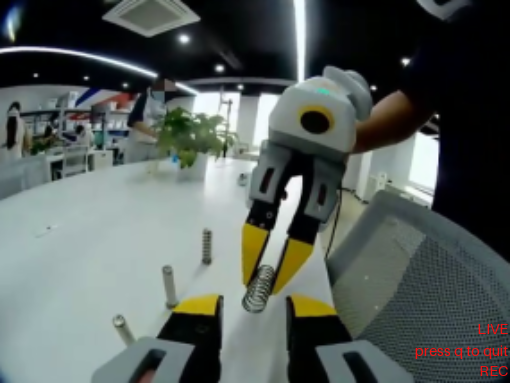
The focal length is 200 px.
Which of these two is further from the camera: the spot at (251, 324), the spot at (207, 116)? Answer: The spot at (207, 116)
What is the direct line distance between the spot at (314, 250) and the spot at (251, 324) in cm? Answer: About 22.5 cm
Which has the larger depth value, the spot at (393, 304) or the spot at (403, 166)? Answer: The spot at (403, 166)
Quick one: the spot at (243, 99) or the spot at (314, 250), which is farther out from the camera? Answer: The spot at (243, 99)
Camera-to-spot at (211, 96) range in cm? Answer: About 521.4 cm
